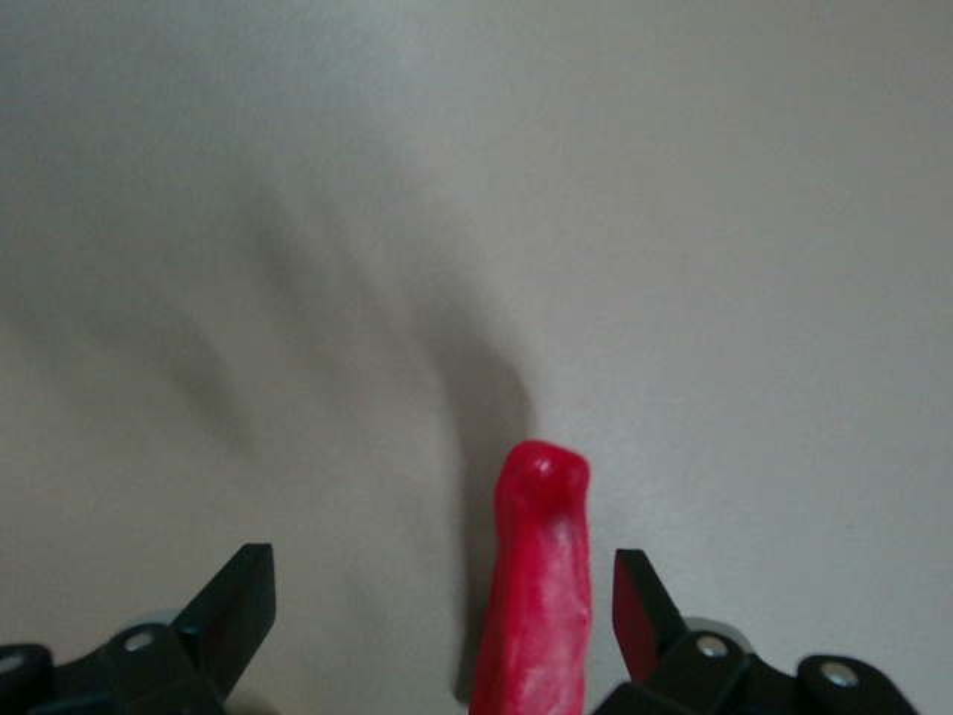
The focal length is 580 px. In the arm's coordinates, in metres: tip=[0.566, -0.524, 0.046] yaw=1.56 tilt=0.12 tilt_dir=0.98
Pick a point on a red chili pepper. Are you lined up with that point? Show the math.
Red chili pepper: at (530, 662)
Spot straight below the gripper: (439, 512)
Offset right in the picture ≈ 0.026 m
Offset up in the picture ≈ -0.036 m
Picture right, in the arm's axes = (cos(yaw), sin(yaw)) = (cos(1.56), sin(1.56)) = (0.011, 1.000)
Picture up, in the arm's axes = (-sin(yaw), cos(yaw)) = (-1.000, 0.011)
Move = offset right × picture right + offset up × picture up = 0.026 × (0.011, 1.000) + (-0.036) × (-1.000, 0.011) = (0.036, 0.026) m
Goal = tip + move = (0.566, -0.524) + (0.036, 0.026) = (0.602, -0.498) m
Length of the move = √(0.036² + 0.026²) = 0.044 m
Lined up (within 0.02 m)? 0.044 ≥ 0.02, so no
